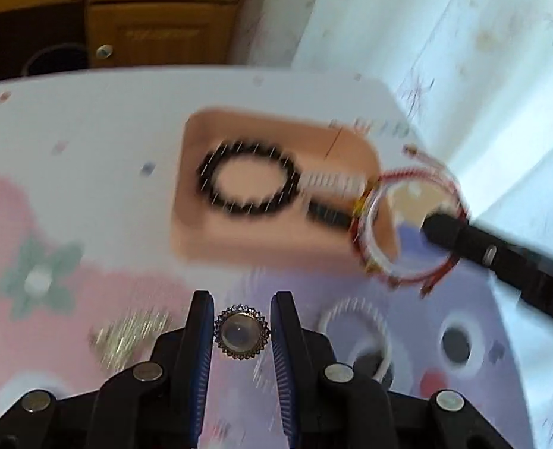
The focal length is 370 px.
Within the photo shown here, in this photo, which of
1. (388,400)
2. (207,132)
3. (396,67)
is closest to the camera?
(388,400)

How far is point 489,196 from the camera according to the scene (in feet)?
1.167

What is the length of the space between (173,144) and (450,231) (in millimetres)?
260

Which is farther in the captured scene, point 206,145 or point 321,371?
point 206,145

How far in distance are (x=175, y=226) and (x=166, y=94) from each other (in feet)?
0.631

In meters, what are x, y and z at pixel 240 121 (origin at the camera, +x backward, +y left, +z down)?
(-0.318, 0.031, -0.093)

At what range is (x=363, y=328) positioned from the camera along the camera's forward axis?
0.963 feet

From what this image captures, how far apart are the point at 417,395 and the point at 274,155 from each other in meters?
0.256

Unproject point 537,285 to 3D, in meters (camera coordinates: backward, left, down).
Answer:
(-0.107, -0.096, 0.023)

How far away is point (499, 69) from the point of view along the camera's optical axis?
0.304 m

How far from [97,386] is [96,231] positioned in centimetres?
12.3

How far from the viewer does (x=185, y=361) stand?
0.083m

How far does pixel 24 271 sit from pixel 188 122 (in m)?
0.182

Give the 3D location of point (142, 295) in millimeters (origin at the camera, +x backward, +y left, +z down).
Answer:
(-255, 98, 54)

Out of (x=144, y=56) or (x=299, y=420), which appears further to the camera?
(x=144, y=56)

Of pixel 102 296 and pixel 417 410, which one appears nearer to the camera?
pixel 417 410

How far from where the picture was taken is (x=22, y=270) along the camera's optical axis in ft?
0.760

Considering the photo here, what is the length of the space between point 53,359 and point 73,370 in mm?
17

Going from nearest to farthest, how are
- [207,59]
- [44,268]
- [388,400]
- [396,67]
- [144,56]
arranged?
[388,400] < [44,268] < [396,67] < [144,56] < [207,59]

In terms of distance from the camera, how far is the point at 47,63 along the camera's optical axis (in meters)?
0.906

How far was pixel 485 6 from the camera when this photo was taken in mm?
283

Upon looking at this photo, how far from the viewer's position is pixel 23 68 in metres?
0.860

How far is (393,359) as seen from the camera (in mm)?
288
